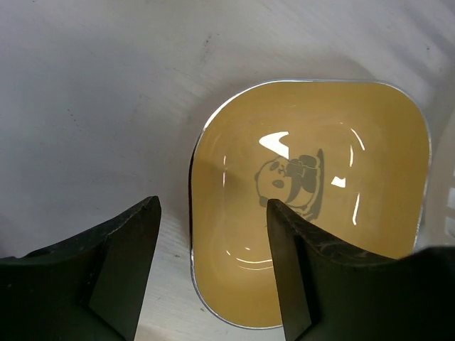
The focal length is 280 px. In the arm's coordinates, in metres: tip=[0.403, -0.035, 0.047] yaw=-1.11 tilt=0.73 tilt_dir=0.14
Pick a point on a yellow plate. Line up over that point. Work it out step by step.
Yellow plate: at (338, 149)
Where the gripper would land: (203, 193)
Offset right in the picture ≈ 0.092 m
Offset up in the picture ≈ 0.025 m
Picture right, in the arm's axes = (cos(yaw), sin(yaw)) = (cos(-1.11), sin(-1.11)) = (0.445, -0.896)
Picture up, in the arm's axes = (-sin(yaw), cos(yaw)) = (0.896, 0.445)
Move = offset right × picture right + offset up × picture up = 0.092 × (0.445, -0.896) + 0.025 × (0.896, 0.445) = (0.063, -0.071) m
Goal = tip + move = (0.403, -0.035) + (0.063, -0.071) = (0.466, -0.106) m
Distance to move = √(0.063² + (-0.071)²) = 0.095 m
Lined up already (within 0.02 m)? 0.095 ≥ 0.02, so no
